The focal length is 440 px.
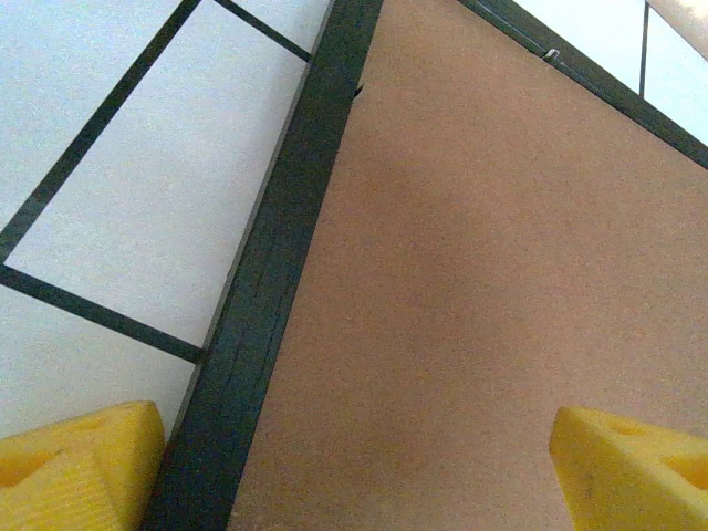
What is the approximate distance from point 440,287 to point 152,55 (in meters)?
0.110

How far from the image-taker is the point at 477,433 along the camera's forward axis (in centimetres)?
14.0

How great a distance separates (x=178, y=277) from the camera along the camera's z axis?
10.8 centimetres

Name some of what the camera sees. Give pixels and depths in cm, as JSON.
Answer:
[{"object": "board", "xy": [476, 277], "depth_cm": 15.4}]

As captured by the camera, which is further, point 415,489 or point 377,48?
point 377,48

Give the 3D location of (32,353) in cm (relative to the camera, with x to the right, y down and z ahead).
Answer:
(-6.7, 1.8, 9.1)

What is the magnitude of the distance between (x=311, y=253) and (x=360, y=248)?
0.055 feet

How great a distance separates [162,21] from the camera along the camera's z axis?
0.124 m

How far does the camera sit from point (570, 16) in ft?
0.737

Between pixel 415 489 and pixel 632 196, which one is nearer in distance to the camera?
pixel 415 489

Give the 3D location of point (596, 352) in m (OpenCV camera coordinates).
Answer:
(0.098, 0.034, 0.173)

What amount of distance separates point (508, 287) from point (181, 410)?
0.117 meters

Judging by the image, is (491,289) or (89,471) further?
(491,289)

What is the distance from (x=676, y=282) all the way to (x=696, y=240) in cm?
3.4

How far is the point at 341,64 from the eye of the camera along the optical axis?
0.141 m

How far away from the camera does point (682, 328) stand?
0.662ft

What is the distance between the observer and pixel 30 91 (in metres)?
0.104

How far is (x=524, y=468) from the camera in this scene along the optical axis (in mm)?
144
